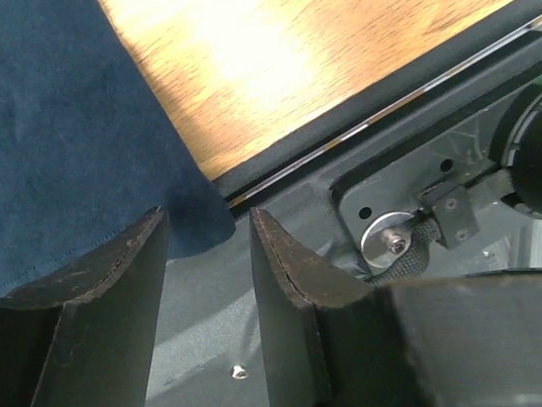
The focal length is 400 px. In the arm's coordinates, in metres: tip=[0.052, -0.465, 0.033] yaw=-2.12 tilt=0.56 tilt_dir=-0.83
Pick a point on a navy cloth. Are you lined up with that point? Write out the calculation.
Navy cloth: pixel (37, 142)
Where the gripper would land: (203, 199)
Error right in the image ~ -0.061 m
Error up in the image ~ 0.027 m
Image right, in the arm's axes = (cos(yaw), sin(yaw)) = (cos(-2.12), sin(-2.12)) = (-0.522, -0.853)
Image up, in the arm's axes = (-sin(yaw), cos(yaw)) = (0.853, -0.522)
Move = error right * image right + error up * image up = -0.061 * (-0.522, -0.853) + 0.027 * (0.853, -0.522) = (0.055, 0.038) m
Target = tip + move = (0.052, -0.465) + (0.055, 0.038) = (0.107, -0.427) m
Length of the move = sqrt(0.055**2 + 0.038**2) = 0.067 m
Lined up (within 0.02 m)? 0.067 >= 0.02, so no
